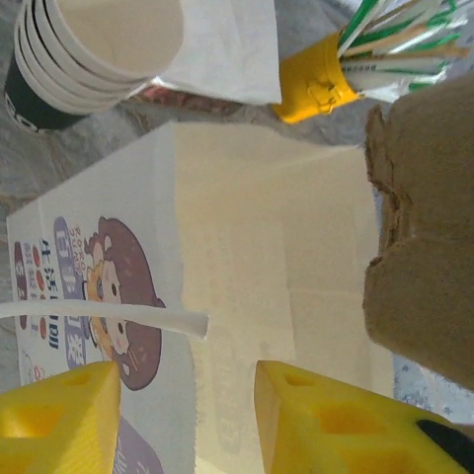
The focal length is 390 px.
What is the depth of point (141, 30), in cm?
26.9
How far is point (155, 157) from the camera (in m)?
0.129
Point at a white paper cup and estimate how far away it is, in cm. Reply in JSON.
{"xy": [124, 39], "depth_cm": 28.8}
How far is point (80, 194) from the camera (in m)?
0.189
